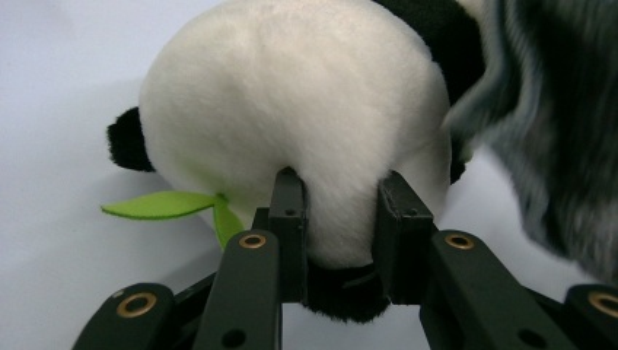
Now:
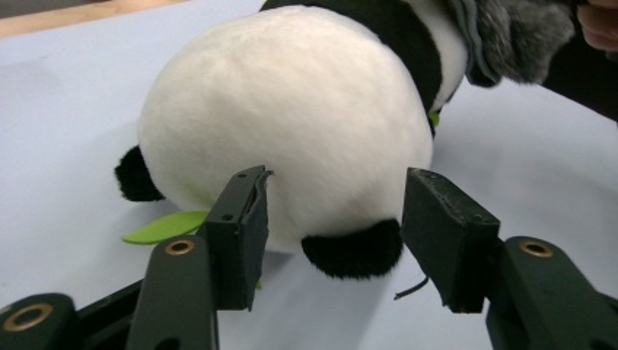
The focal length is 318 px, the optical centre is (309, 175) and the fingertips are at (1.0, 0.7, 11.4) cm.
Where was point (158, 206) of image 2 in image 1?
[146, 178]
